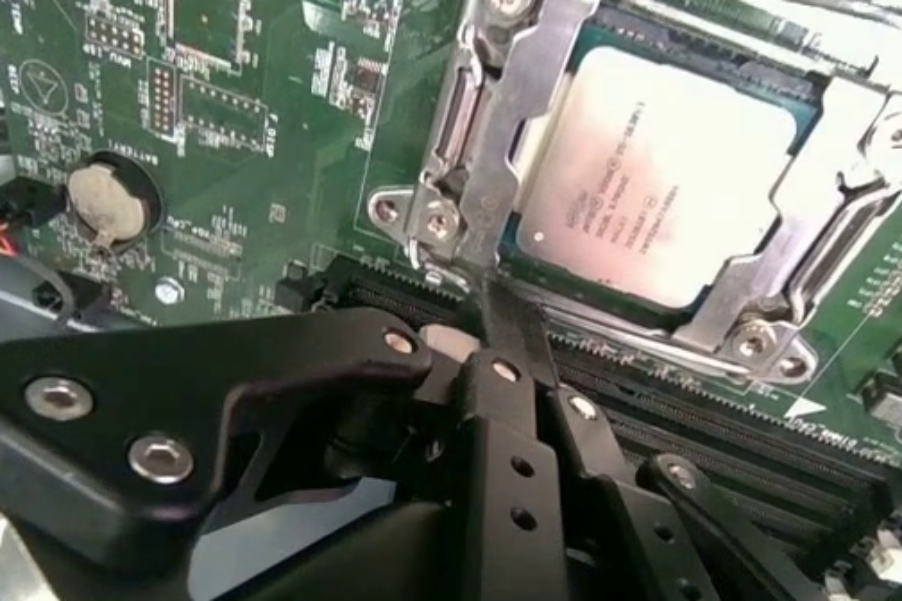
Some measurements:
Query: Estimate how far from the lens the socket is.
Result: 13.6 centimeters
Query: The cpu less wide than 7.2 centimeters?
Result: yep
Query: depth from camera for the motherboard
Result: 14.7 centimeters
